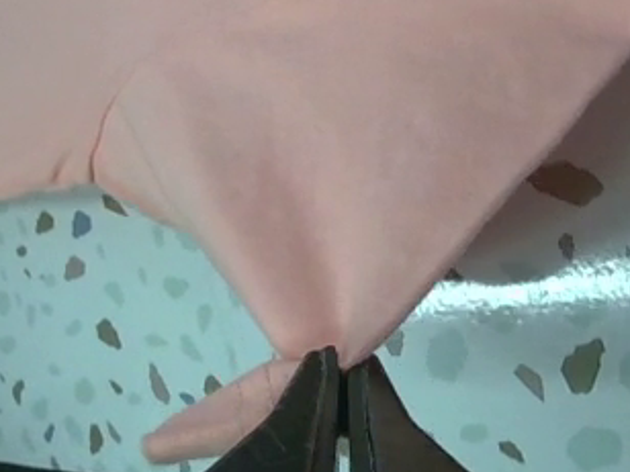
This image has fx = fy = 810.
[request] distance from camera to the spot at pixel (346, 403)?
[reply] around 114 mm
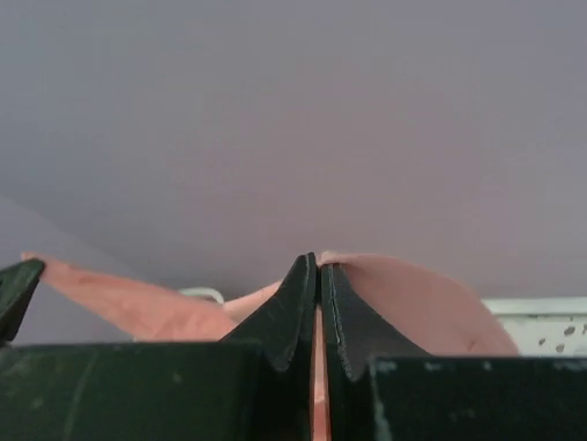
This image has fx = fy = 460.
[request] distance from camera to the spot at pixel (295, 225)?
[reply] around 541 mm
